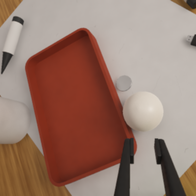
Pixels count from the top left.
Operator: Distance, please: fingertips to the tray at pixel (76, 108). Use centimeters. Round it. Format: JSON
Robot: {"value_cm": 14}
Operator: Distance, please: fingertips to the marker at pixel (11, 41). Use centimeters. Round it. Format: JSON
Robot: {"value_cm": 28}
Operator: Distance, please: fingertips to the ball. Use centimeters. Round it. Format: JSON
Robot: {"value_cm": 5}
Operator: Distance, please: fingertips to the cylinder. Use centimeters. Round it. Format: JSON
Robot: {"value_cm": 19}
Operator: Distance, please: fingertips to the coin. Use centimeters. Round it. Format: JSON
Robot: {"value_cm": 12}
